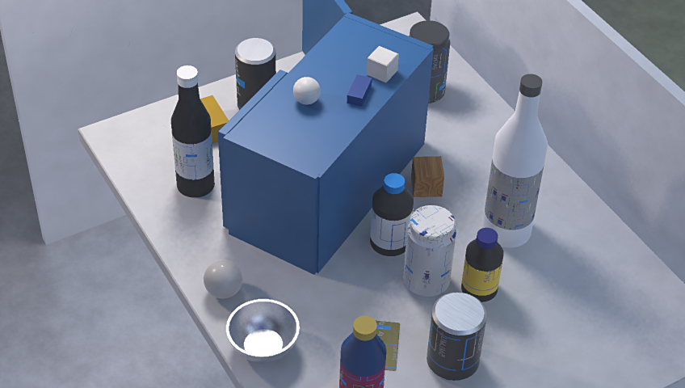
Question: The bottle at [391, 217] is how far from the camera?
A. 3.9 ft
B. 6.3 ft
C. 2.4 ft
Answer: B. 6.3 ft

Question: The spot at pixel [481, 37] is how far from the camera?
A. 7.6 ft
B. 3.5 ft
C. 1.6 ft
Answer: A. 7.6 ft

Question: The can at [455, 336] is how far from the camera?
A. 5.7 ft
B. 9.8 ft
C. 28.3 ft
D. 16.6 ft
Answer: A. 5.7 ft

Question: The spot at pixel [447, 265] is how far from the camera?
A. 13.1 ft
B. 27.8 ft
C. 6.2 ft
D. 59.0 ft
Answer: C. 6.2 ft

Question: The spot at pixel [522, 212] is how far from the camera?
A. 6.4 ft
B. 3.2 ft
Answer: A. 6.4 ft

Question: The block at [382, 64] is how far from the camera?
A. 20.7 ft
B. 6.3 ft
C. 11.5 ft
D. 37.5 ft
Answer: B. 6.3 ft

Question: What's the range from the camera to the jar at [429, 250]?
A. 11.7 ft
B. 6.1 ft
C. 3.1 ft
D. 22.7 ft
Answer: B. 6.1 ft

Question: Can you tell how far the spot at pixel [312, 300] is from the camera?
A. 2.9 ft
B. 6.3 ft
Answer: B. 6.3 ft

